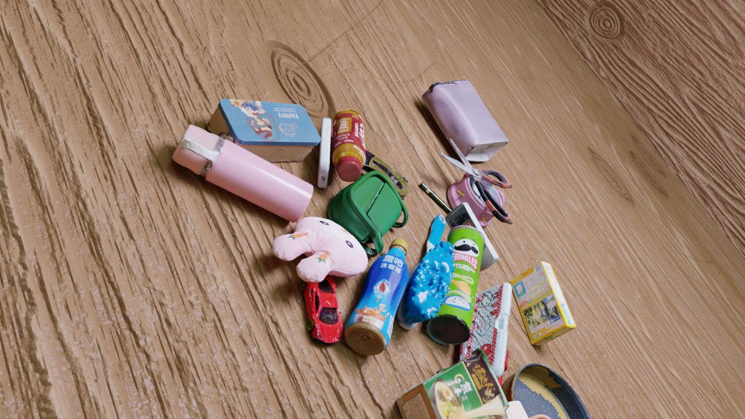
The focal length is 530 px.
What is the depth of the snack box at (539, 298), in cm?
102.8
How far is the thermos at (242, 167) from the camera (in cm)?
76.6
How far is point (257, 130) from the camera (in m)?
0.84
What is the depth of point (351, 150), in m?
0.91
